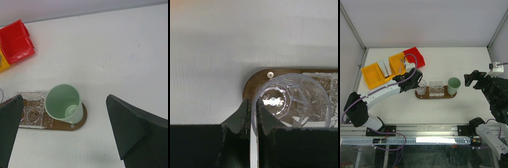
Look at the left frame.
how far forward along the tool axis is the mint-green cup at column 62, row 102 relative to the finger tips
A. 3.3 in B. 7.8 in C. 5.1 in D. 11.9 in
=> C
